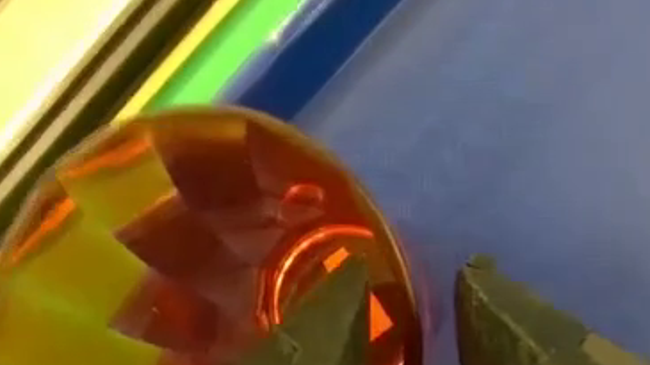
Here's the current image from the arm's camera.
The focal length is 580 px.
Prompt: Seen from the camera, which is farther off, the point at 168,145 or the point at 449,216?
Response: the point at 449,216

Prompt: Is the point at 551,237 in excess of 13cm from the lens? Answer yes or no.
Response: yes

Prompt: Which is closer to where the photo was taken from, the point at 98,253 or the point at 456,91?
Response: the point at 98,253

